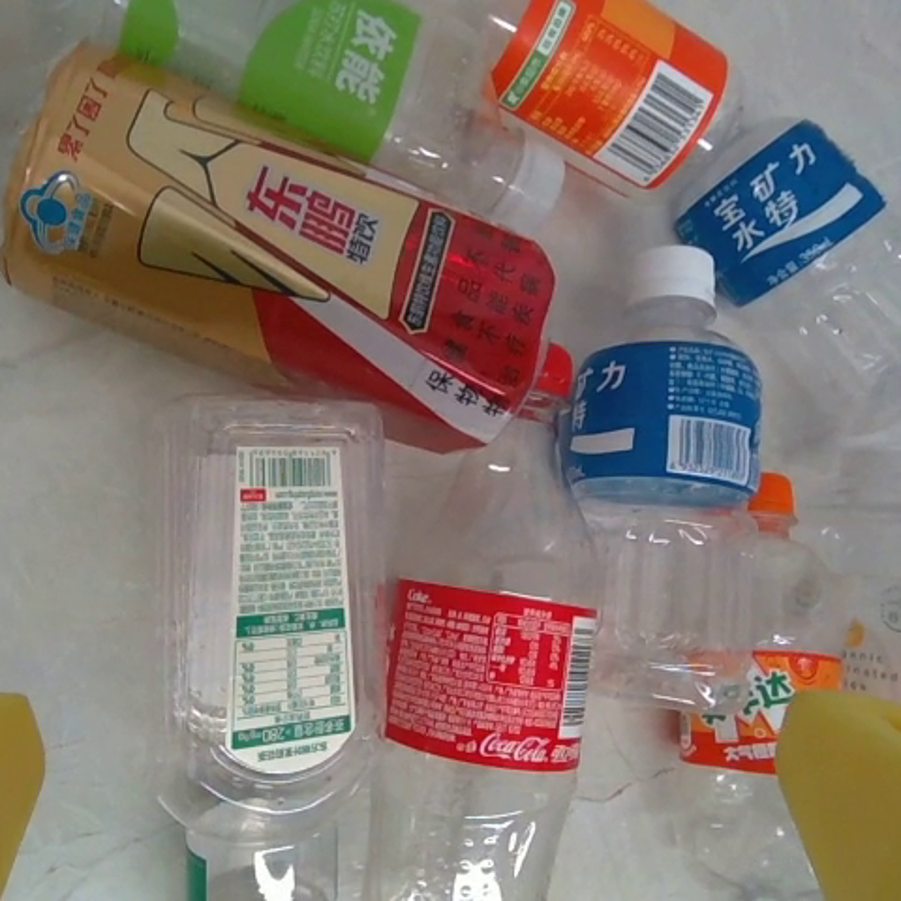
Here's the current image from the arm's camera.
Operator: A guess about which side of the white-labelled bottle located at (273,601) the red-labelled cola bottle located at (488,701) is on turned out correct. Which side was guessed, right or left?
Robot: Right
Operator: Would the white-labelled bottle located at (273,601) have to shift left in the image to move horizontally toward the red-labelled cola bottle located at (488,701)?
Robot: No
